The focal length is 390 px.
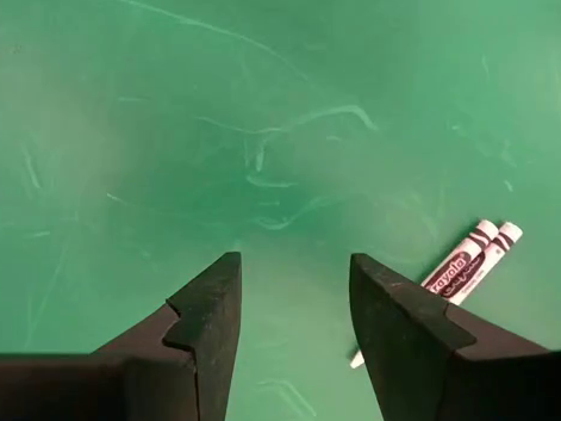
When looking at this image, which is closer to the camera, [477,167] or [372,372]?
[372,372]

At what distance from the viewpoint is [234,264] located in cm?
9.7

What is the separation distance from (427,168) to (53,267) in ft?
0.579

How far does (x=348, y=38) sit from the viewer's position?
0.171 meters

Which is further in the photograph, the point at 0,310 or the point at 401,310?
the point at 0,310

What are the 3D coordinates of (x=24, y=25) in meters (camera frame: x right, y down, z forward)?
(-0.106, -0.077, 0.155)

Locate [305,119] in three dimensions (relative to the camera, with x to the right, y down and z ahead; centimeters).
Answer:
(1.1, -4.0, 17.3)

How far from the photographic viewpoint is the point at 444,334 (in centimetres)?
6.5

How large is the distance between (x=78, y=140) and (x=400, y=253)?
15.5cm

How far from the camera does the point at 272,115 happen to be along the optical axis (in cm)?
17.1

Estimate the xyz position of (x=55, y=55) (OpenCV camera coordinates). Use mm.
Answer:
(-95, -65, 158)

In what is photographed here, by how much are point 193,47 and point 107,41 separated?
0.036 m

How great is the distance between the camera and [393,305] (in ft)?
0.259

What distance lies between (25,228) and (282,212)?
4.49 inches

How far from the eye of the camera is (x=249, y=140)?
0.563 feet

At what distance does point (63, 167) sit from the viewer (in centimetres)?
16.4

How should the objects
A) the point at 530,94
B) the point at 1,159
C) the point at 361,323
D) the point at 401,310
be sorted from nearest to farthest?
the point at 401,310, the point at 361,323, the point at 1,159, the point at 530,94

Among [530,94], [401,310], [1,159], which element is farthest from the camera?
[530,94]

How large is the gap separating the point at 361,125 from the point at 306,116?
2.5 cm

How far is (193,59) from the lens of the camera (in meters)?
0.164

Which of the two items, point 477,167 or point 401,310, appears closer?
point 401,310

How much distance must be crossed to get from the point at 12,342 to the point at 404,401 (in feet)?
0.578

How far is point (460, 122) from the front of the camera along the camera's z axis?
182 millimetres
